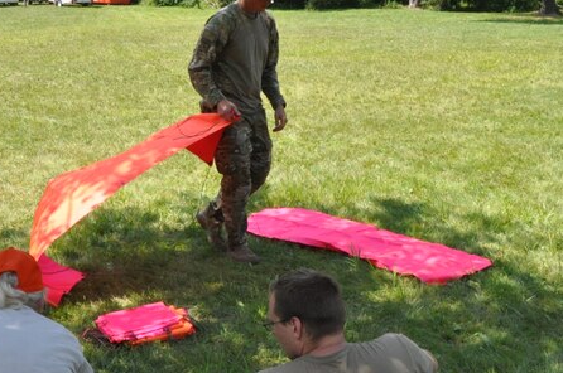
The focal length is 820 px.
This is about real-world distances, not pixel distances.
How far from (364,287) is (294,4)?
38202 mm

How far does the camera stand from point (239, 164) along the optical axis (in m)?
6.15

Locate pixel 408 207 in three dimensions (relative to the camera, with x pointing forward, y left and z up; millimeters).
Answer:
(7767, -1197, -196)

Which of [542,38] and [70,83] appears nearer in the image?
[70,83]

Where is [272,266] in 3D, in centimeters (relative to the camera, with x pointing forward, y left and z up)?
(628, 7, -61)

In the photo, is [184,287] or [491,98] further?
[491,98]

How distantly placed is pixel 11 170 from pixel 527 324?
18.8 feet

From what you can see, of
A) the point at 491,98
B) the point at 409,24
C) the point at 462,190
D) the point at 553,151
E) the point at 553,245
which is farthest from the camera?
the point at 409,24

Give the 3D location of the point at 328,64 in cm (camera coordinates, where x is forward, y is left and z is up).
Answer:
(1766, -102, 262)

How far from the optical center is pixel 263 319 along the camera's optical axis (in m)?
5.33

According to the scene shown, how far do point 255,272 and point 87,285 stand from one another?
122 cm

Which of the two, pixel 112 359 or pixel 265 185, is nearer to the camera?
pixel 112 359

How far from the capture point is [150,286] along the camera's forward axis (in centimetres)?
583

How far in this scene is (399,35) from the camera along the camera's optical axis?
83.1 ft

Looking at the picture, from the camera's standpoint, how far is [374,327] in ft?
17.4

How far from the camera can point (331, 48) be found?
21146 millimetres

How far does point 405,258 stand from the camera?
623 centimetres

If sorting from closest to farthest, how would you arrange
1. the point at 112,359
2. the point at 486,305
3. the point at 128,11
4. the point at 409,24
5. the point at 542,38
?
the point at 112,359
the point at 486,305
the point at 542,38
the point at 409,24
the point at 128,11

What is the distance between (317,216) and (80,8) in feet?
131

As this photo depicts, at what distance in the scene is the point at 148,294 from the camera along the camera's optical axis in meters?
5.70

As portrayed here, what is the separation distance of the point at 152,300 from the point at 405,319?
5.62ft

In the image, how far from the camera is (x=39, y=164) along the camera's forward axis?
908cm

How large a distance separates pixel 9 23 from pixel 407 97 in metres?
21.2
